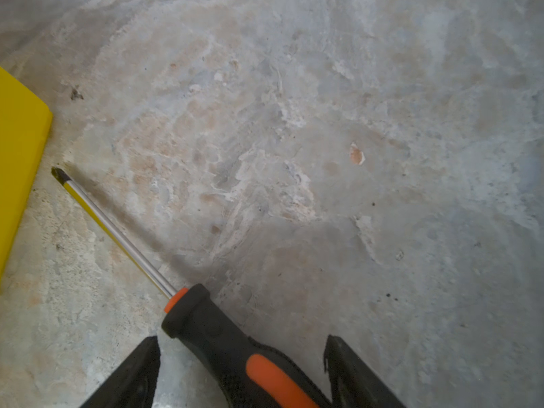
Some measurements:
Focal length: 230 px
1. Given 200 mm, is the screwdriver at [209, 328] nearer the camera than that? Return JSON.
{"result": true}
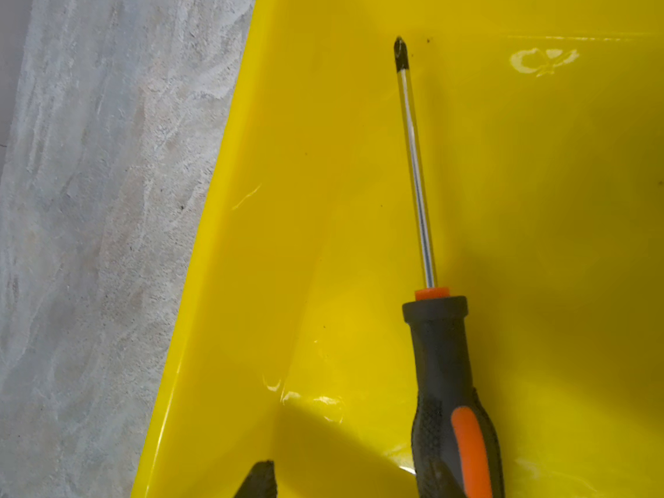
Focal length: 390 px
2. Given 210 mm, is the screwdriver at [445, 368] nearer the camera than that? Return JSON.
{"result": true}
